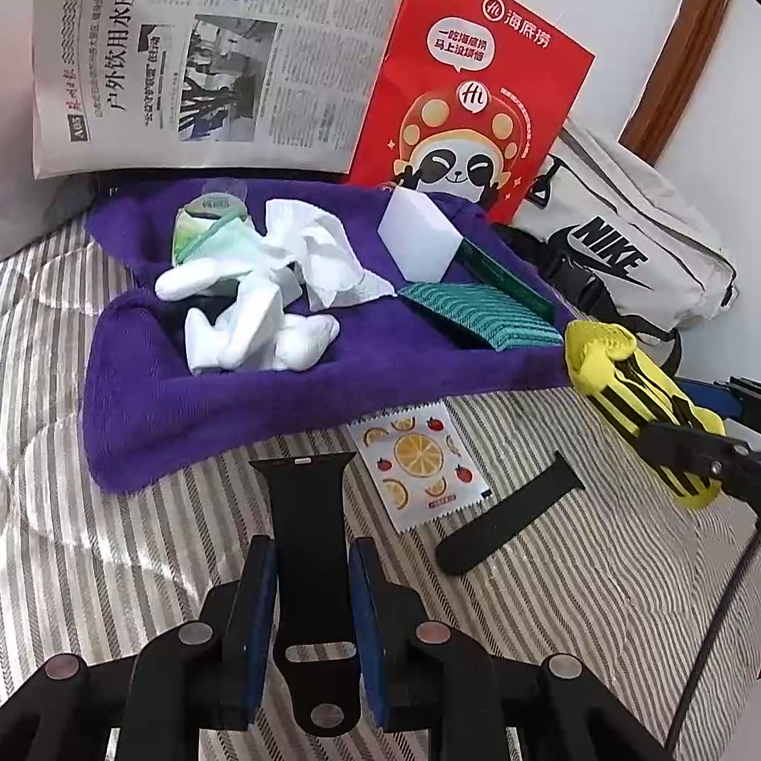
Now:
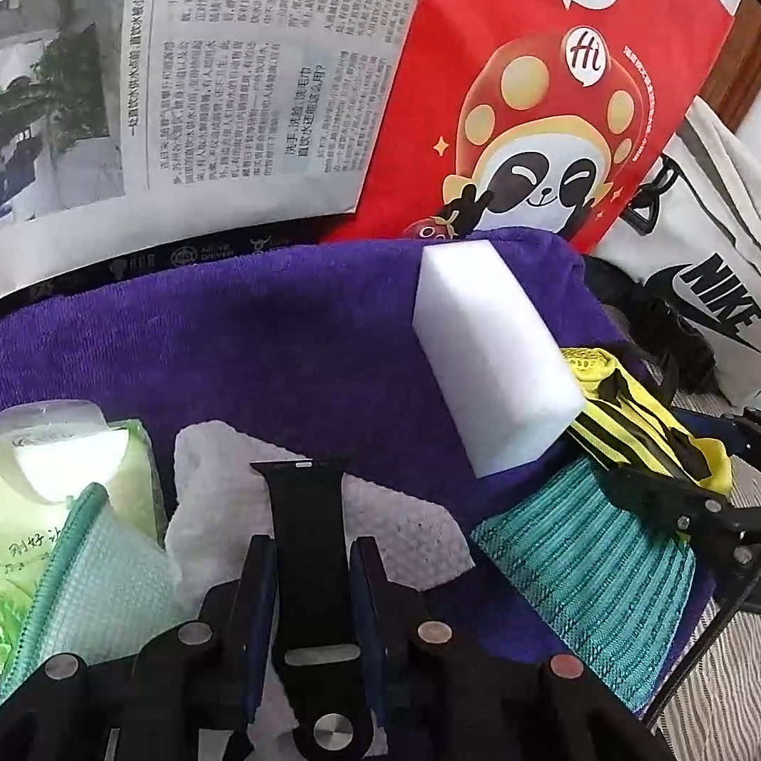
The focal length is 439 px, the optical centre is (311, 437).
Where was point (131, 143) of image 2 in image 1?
[260, 123]
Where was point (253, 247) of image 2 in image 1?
[299, 177]
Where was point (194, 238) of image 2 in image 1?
[277, 168]
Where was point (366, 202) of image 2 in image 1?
[354, 169]
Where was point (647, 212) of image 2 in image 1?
[543, 194]
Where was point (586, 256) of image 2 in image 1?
[505, 226]
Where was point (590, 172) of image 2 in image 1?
[488, 163]
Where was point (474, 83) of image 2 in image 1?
[407, 113]
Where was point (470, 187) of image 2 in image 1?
[409, 167]
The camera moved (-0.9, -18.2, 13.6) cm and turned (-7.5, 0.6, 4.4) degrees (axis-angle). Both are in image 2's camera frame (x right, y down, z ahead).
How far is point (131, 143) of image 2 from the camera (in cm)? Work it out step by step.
Match in image 1: (260, 123)
Lens distortion: too large to triangulate
Depth by eye ≈ 9.8 cm
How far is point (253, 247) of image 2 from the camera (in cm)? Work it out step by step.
Match in image 1: (299, 177)
Lens distortion: too large to triangulate
Depth by eye ≈ 15.7 cm
